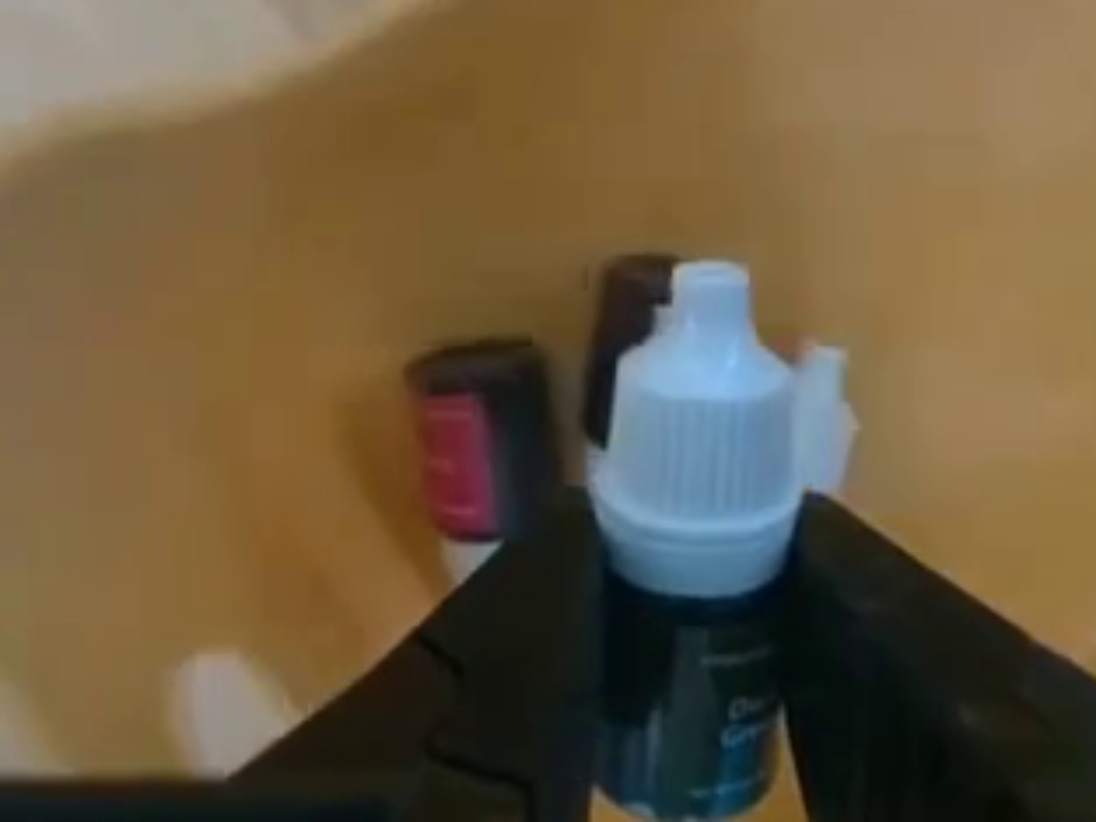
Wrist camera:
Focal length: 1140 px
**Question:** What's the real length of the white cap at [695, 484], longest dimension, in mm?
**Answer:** The real-world length of the white cap at [695, 484] comes to approximately 27 mm.

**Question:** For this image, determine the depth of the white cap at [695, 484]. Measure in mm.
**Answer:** The distance from the camera to the white cap at [695, 484] is 91 mm.

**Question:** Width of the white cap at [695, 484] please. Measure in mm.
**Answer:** The breadth of the white cap at [695, 484] is about 15 mm.

